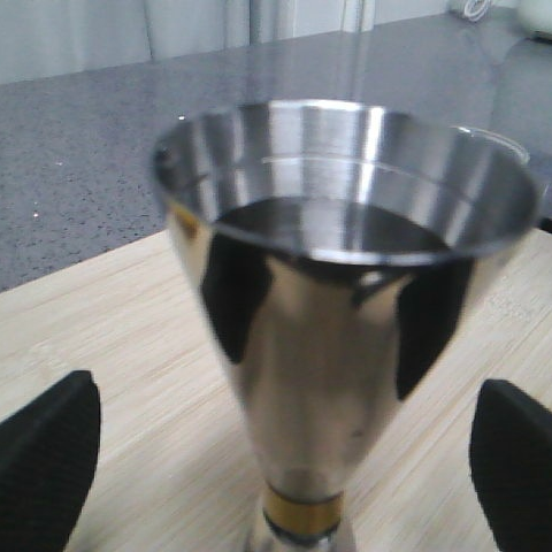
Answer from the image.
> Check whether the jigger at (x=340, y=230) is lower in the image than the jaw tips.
no
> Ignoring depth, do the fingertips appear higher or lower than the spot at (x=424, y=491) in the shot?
higher
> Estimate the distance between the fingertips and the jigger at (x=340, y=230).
0.041 m
